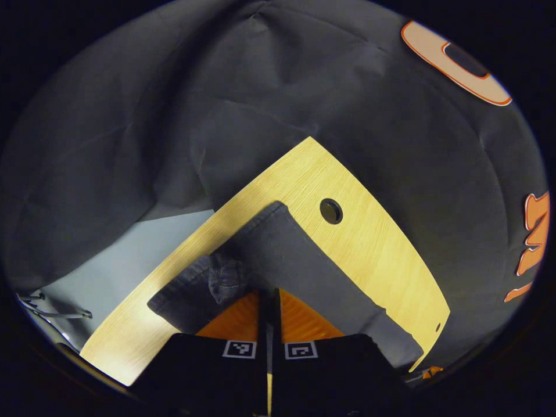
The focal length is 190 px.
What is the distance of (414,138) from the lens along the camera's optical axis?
273 mm

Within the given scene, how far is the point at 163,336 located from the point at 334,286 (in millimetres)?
292

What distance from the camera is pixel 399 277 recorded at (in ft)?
1.287

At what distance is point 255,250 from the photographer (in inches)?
10.37

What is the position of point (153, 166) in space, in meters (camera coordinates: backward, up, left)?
(-0.538, 0.174, 0.439)

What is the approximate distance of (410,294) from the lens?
0.396 m

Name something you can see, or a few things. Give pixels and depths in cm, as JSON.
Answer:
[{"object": "wooden table", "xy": [381, 255], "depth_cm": 38.3}, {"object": "dark jeans", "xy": [299, 263], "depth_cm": 28.4}]

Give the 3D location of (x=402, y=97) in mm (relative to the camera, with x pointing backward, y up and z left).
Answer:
(-235, 243, -243)

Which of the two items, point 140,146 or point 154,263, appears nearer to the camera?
point 140,146

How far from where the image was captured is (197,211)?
3.258ft

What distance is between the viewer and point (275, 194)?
0.322 meters

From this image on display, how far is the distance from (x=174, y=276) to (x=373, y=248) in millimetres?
396

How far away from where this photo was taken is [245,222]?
10.91 inches

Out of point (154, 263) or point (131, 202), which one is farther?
point (154, 263)

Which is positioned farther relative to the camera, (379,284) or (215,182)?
(215,182)

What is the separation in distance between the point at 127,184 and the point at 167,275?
19.55 inches

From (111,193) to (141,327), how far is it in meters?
0.514

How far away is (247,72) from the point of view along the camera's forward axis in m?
0.328
